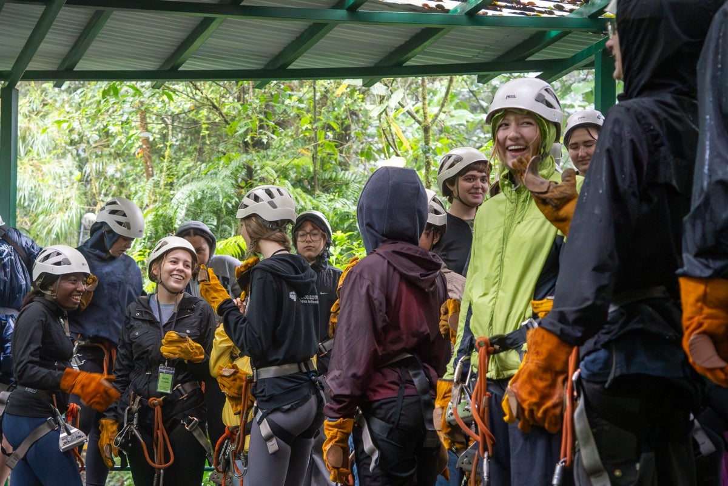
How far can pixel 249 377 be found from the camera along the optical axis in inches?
236

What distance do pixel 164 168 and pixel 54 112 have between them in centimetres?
568

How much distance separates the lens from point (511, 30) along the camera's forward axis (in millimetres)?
7367

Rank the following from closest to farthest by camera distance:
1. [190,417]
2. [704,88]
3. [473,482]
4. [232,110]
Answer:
[704,88]
[473,482]
[190,417]
[232,110]

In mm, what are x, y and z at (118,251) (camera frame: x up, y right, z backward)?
(-79, -2200, -7816)

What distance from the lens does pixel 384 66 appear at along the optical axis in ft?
27.9

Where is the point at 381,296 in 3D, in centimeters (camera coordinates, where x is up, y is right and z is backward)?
(-27, 9, -443)

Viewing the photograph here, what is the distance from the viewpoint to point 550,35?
7379mm

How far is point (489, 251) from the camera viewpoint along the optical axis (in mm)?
3811

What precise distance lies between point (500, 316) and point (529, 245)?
320 millimetres

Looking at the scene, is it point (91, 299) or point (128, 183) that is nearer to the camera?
point (91, 299)

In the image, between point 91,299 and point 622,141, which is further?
point 91,299

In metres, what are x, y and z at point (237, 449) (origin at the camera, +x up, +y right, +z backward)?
(-1.47, -0.90, -6.22)

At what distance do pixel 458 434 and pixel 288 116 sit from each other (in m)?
12.8

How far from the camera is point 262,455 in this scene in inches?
221

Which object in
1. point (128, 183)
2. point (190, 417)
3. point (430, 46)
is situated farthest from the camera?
point (128, 183)

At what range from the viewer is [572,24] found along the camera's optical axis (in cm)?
679

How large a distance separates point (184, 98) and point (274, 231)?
11.0 meters

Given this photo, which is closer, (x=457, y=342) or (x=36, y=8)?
(x=457, y=342)

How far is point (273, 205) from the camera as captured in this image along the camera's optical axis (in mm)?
6082

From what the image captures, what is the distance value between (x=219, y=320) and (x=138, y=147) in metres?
11.2

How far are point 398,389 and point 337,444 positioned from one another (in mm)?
413

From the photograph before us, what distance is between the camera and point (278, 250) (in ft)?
19.4
